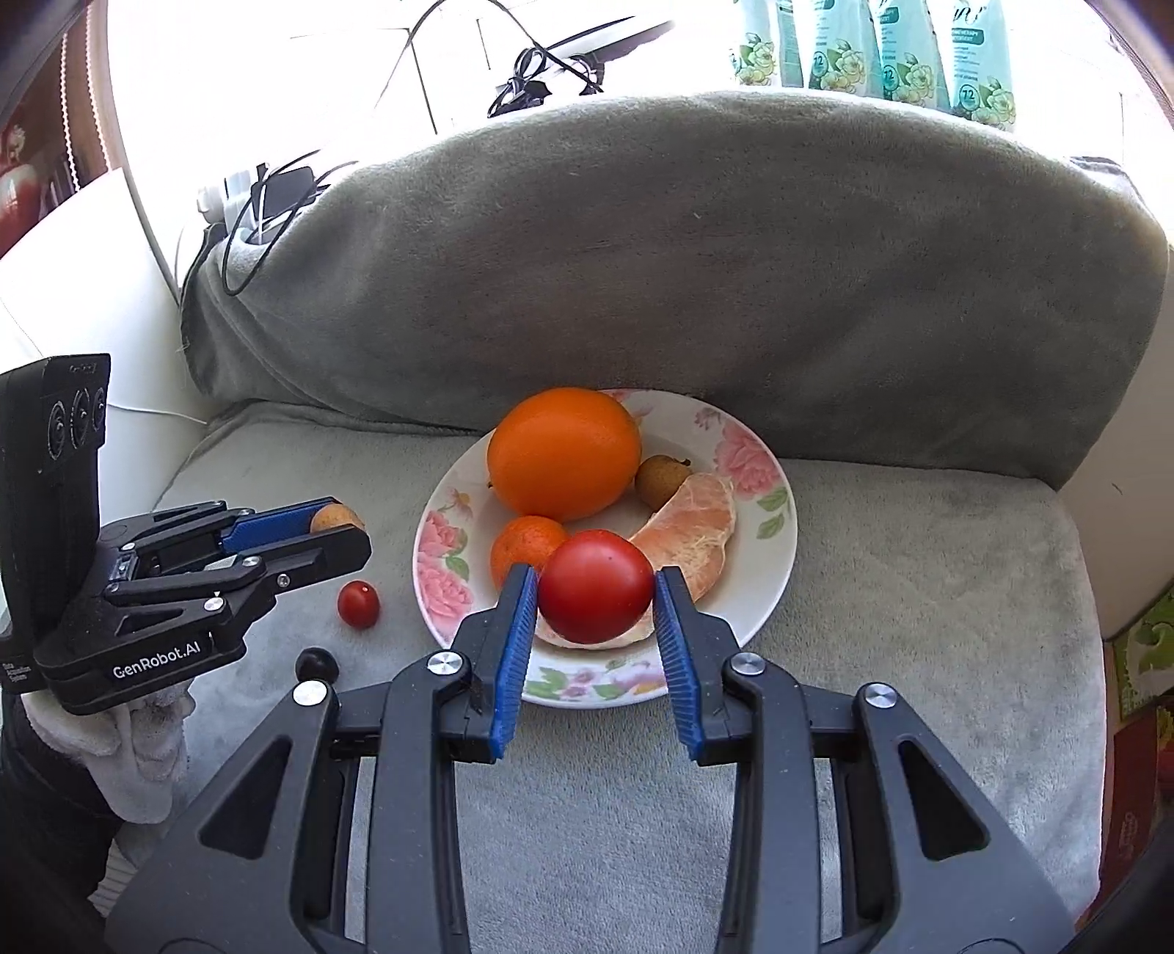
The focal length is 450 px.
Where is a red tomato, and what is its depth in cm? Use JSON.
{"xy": [596, 581], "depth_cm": 11.3}
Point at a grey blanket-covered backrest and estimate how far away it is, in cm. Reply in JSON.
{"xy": [882, 282], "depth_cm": 15.3}
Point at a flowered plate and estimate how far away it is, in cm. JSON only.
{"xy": [462, 518], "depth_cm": 23.0}
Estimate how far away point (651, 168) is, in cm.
15.5
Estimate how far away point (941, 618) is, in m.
0.15
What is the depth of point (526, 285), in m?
0.21
